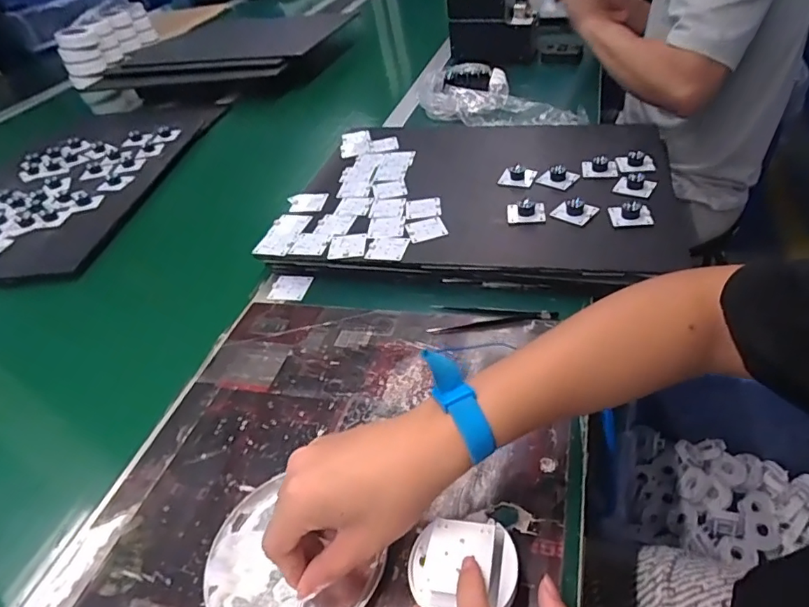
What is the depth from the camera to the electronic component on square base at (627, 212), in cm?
59.4
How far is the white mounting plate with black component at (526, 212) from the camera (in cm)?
61.4
